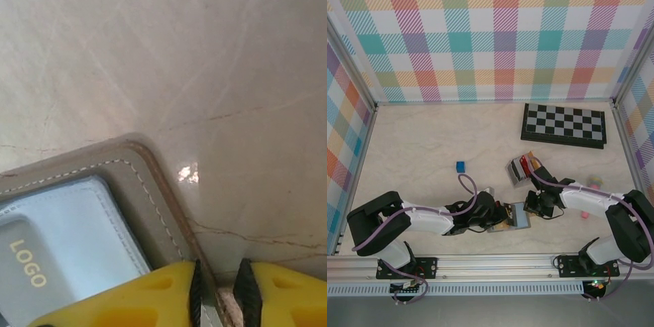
Along where the gripper points, the separation between its tips and the cream card marked LOGO at pixel (x=25, y=262) is 1.3 centimeters.
The left-right offset of the cream card marked LOGO at pixel (x=25, y=262) with respect to the end effector is 5.4 centimeters left.
